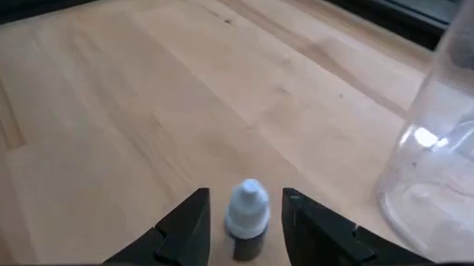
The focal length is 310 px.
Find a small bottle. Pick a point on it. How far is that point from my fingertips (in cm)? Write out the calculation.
Where the fingertips would meet: pixel (248, 199), depth ≈ 10.9 cm
Small bottle: pixel (247, 213), depth ≈ 11.0 cm
Forward = object depth - fingertip depth = 11.0 - 10.9 = 0.1 cm
Right of the fingertips ≈ 0.0 cm
Down from the fingertips ≈ 0.5 cm
Distance = sqrt(forward^2 + right^2 + down^2) = sqrt(0.1^2 + 0.0^2 + 0.5^2) = 0.5 cm
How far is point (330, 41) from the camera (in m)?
0.27
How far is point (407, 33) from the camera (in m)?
0.27
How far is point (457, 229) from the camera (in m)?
0.15
